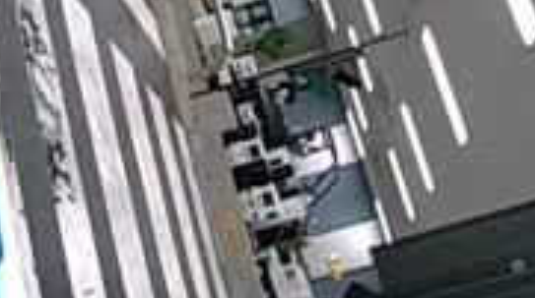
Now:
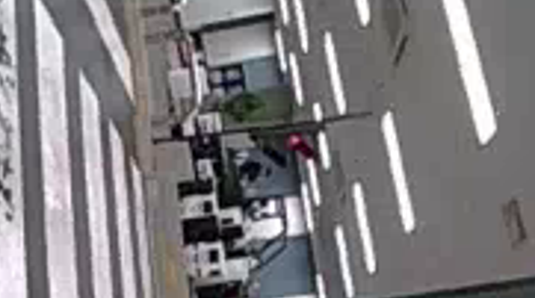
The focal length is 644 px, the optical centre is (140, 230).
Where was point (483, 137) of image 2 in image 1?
[528, 38]
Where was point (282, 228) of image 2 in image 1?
[332, 159]
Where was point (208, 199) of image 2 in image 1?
[254, 143]
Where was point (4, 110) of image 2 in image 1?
[50, 98]
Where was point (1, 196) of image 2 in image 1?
[61, 180]
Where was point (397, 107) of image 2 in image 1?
[434, 20]
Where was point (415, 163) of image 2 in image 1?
[460, 75]
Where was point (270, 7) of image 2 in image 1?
out of view
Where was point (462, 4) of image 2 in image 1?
out of view
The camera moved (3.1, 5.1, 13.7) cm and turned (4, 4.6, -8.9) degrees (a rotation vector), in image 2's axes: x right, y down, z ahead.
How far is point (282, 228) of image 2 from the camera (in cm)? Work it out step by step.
Same point in image 1: (332, 159)
Lens distortion: small
With the camera's turn undone = (332, 159) rotated by (-4, -4.6, 8.9) degrees = (281, 231)
Disparity in y = 231 − 228 = 3 px, too small to triangulate
Estimated depth ≈ 991.3 cm
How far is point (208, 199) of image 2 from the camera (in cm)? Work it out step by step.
Same point in image 1: (254, 143)
Lens distortion: small
With the camera's turn undone = (254, 143) rotated by (-4, -4.6, 8.9) degrees = (209, 203)
Disparity in y = 203 − 199 = 4 px, too small to triangulate
Estimated depth ≈ 944.8 cm
